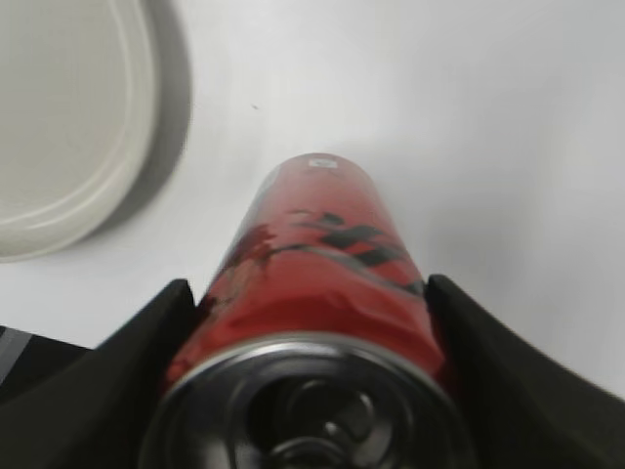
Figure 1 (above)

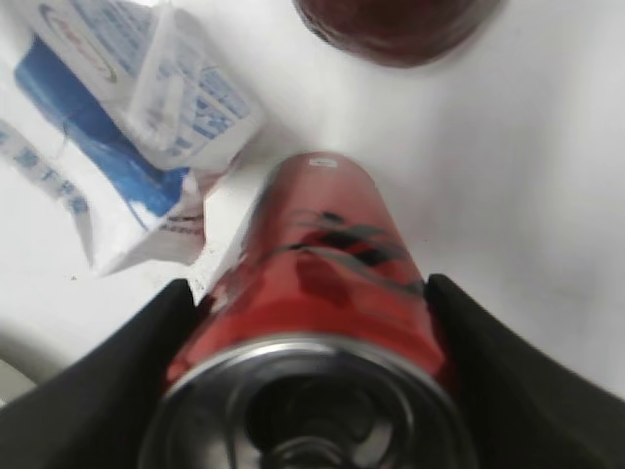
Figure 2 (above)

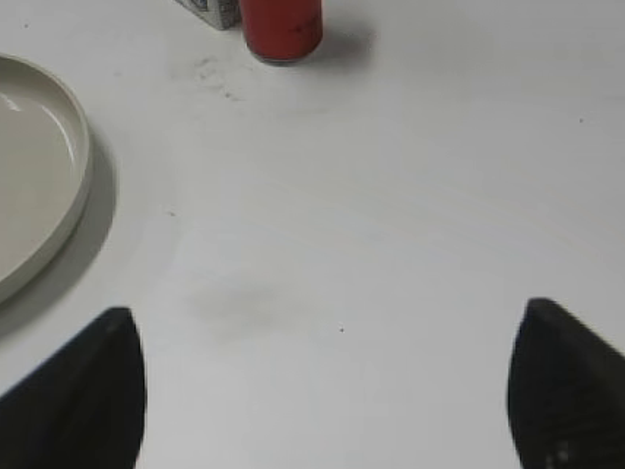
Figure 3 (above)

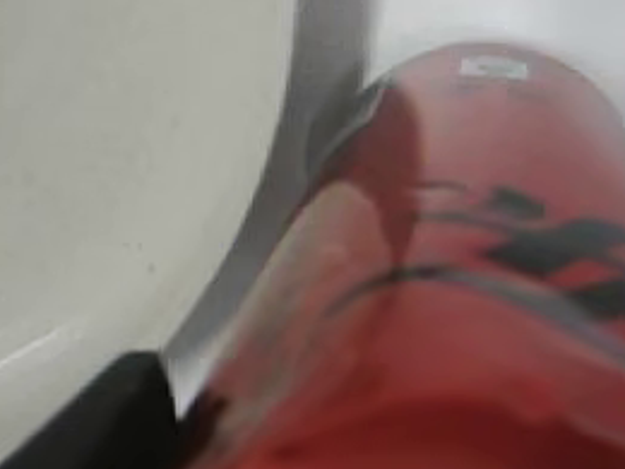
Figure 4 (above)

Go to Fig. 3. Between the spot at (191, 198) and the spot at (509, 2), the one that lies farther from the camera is the spot at (509, 2).
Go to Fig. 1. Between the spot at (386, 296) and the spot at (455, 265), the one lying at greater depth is the spot at (455, 265).
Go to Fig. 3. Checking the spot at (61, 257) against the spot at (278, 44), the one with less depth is the spot at (61, 257).
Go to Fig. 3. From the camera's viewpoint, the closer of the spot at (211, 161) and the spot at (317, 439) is the spot at (317, 439).
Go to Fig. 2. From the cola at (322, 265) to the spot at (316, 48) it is 122 millimeters.
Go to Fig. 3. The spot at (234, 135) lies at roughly 458 millimeters from the camera.
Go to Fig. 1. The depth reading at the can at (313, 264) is 92 millimeters.
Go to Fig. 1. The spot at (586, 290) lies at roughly 272 millimeters from the camera.
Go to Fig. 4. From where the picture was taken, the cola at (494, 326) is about 89 millimeters away.
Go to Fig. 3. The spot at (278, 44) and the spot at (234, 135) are 73 millimeters apart.
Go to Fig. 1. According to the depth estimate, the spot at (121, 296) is 294 millimeters from the camera.
